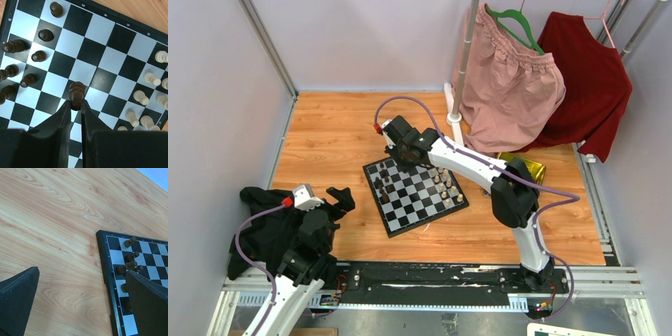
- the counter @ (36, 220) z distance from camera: 27.8 cm
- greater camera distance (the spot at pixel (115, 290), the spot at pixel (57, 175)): the spot at pixel (57, 175)
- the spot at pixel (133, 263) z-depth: 26.7 cm
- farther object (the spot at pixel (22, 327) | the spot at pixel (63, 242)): the spot at pixel (63, 242)
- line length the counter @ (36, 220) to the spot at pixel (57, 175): 14.4 cm
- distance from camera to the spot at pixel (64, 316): 23.1 cm
